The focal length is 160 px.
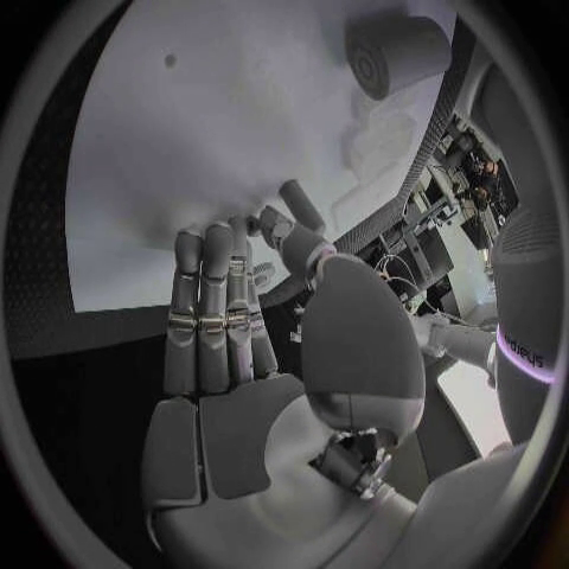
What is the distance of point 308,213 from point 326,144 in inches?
1.99

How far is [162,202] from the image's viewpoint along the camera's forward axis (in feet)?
0.234

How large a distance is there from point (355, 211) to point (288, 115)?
0.709ft

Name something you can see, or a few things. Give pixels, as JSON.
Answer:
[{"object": "grey cylinder", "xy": [397, 53]}]

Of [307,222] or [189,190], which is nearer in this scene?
[189,190]

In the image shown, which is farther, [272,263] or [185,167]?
[272,263]

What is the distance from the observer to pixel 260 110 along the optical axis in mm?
61

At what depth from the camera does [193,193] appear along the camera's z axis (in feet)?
0.263

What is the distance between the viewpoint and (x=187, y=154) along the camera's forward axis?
0.198 feet

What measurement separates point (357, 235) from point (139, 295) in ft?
1.600

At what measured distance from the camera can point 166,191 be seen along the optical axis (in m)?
0.068

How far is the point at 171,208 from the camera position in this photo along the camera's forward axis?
7.8 cm

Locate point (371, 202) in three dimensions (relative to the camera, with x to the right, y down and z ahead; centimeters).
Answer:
(16.3, -11.7, 24.3)

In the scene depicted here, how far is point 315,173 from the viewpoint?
0.126 m

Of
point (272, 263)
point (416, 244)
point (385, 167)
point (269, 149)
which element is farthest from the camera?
point (416, 244)

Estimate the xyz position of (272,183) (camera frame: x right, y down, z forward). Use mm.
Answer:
(-6, -59, 108)

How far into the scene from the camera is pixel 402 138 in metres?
0.122

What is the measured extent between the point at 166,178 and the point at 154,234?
0.037 meters
